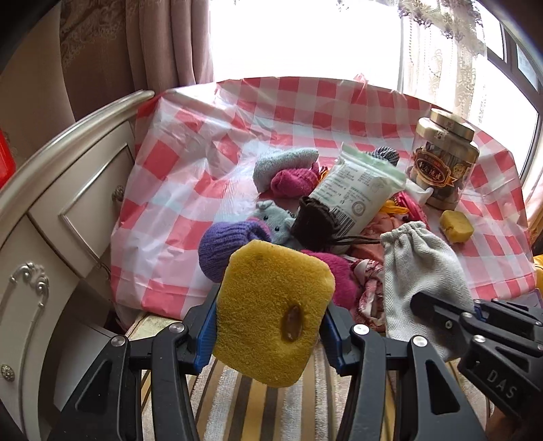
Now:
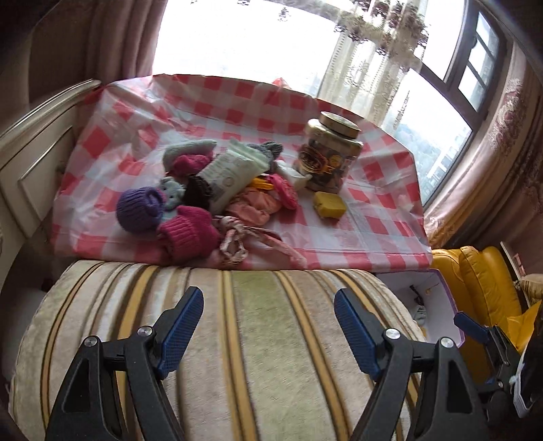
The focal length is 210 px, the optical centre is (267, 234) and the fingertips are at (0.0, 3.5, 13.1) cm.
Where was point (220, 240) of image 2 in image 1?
[358, 296]
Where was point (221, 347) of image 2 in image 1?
out of view
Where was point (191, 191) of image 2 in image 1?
[313, 224]
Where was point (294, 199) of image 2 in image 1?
[427, 224]
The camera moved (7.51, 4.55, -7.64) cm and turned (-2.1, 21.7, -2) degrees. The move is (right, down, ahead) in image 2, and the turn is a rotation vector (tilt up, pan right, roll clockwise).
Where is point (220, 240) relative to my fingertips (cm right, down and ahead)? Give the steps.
Match in image 1: (358, 296)
Lens distortion: too large to triangulate
Estimated depth: about 28.0 cm
Right of the camera = (x - centre x) * depth / focal length = (220 - 267) * 28.0 / 210 = -6.3 cm
Down from the camera = (y - centre y) * depth / focal length = (240 - 234) * 28.0 / 210 = 0.8 cm
Offset = (right, down, depth) - fingertips = (-6.3, 0.8, 28.0) - (0.0, 3.5, 13.1) = (-6.3, -2.7, 14.9) cm
Is that point where the fingertips would close? no
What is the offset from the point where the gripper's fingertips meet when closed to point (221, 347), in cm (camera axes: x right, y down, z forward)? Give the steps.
Match in image 1: out of view, so can't triangulate
Estimated depth: about 13.8 cm
Right of the camera: about -3.4 cm
Down from the camera: about 8.5 cm
Offset = (right, down, depth) - fingertips = (-3.4, 8.5, 13.8) - (0.0, 3.5, 13.1) = (-3.4, 5.0, 0.7) cm
Is that point where the fingertips would close? no
